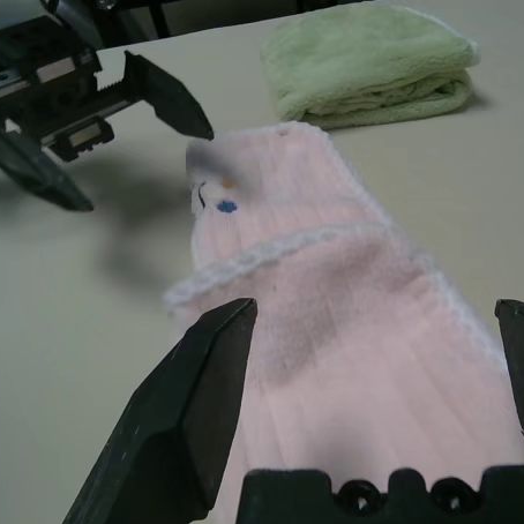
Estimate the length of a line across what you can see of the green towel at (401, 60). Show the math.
True size ≈ 17.9 cm
Opposite edges: (267, 73), (477, 53)
Size in the image = √((477 − 267)² + (73 − 53)²) = 211 px
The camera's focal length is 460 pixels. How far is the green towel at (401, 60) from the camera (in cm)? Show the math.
Distance from the camera = focal length × true size / size in the image = 460 × 17.9 / 211 = 39.0 cm
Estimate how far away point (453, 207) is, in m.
0.306
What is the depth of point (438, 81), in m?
0.383
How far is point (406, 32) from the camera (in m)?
0.389
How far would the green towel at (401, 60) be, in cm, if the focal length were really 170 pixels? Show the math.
Distance from the camera = focal length × true size / size in the image = 170 × 17.9 / 211 = 14.4 cm
